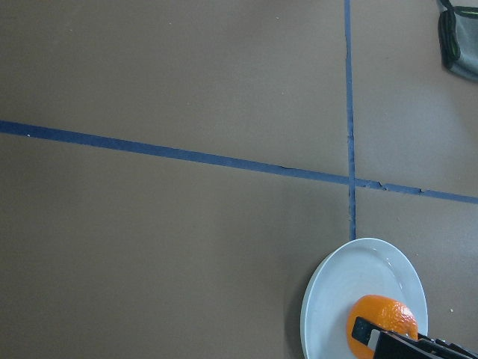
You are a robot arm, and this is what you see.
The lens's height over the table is 12.6in.
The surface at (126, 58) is 0.0in above the table.
